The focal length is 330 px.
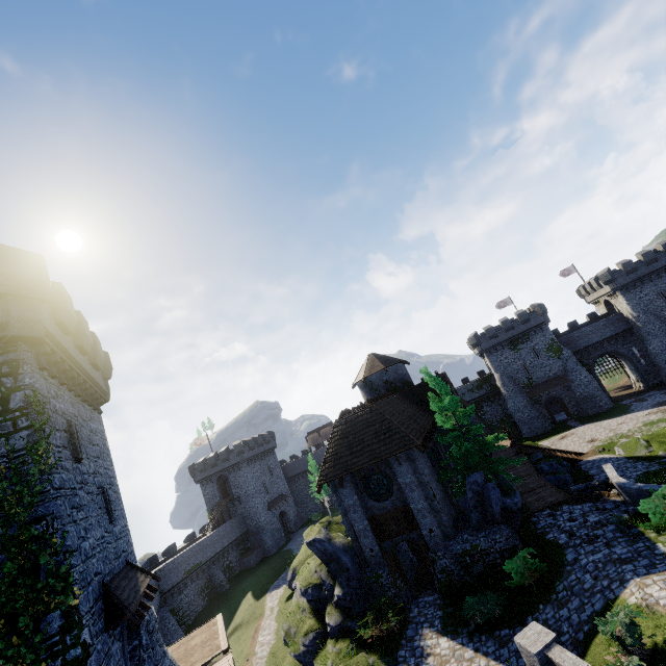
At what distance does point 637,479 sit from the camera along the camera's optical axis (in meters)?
20.9

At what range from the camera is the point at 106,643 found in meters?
10.2

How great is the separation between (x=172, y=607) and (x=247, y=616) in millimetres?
10736

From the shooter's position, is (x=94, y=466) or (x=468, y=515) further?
(x=468, y=515)

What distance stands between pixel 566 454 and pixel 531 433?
68.3 ft

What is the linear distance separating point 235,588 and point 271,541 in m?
8.70

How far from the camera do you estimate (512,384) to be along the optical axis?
5081cm

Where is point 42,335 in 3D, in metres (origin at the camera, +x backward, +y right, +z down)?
(-11.23, -9.81, 0.09)

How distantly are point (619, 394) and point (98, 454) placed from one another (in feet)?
217

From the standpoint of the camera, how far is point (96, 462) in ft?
49.3

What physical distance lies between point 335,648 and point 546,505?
13597 mm

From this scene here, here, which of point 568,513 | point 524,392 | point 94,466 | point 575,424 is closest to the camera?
point 94,466

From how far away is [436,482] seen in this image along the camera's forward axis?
2073 cm

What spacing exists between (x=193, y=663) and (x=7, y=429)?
14.3 m

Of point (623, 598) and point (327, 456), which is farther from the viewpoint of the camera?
point (327, 456)

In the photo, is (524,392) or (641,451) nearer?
(641,451)

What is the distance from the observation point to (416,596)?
1866 centimetres

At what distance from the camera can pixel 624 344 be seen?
4941cm

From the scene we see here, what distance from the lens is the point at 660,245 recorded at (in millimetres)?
45719

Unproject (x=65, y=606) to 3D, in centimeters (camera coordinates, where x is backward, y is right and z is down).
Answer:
(-890, -716, 730)

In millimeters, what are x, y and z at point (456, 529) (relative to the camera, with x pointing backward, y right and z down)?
(-19172, 7100, 11293)

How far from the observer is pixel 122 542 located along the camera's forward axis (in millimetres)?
15281

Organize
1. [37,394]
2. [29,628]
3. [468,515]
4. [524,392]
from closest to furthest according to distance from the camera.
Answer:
[29,628] < [37,394] < [468,515] < [524,392]
